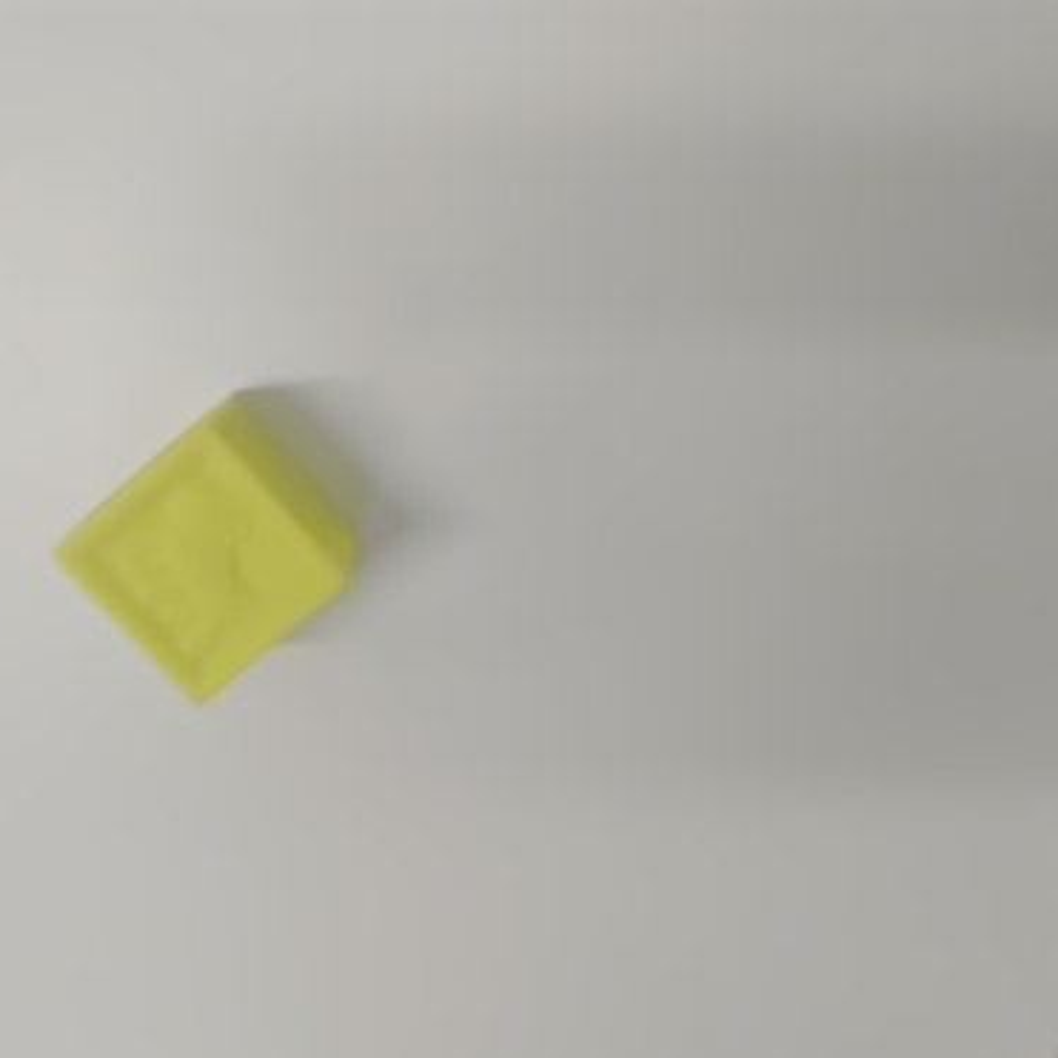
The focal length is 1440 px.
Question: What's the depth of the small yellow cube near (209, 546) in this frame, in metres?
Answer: It's 0.369 metres away.

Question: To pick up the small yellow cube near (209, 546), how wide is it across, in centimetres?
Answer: About 6.3 centimetres, judging by the image.

